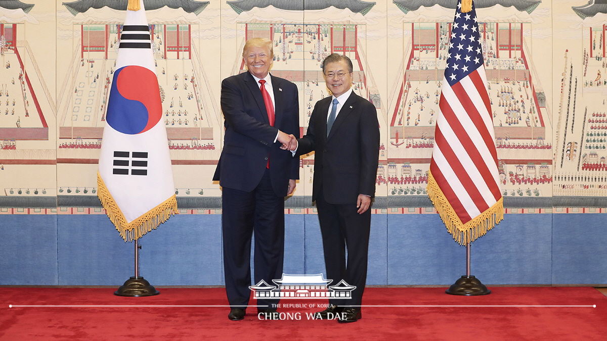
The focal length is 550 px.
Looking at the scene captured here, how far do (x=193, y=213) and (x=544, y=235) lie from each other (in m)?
2.98

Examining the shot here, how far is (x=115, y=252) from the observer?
183 inches

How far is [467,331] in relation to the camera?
10.7ft

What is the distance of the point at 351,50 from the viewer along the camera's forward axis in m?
4.63

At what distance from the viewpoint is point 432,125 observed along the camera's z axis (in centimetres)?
467

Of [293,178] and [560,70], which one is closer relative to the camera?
[293,178]

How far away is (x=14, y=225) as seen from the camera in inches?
184

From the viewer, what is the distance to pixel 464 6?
4.37 m

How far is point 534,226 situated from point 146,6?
12.4ft

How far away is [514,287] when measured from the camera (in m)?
4.65

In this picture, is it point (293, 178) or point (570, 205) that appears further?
point (570, 205)

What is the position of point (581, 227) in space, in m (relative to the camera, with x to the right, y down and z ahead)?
(2.37, 0.49, 4.68)

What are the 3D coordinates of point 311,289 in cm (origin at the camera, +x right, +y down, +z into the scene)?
(6, 85, 395)

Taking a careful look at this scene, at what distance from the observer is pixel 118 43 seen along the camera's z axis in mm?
4648

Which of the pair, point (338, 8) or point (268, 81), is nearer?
point (268, 81)

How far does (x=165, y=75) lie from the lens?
4.64 metres

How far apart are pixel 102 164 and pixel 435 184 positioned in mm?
2628

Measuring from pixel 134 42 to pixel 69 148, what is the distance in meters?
1.12

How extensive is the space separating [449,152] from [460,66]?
692mm

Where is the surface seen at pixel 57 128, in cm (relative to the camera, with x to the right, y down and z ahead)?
(-208, -36, 465)

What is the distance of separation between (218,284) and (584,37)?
3.74m
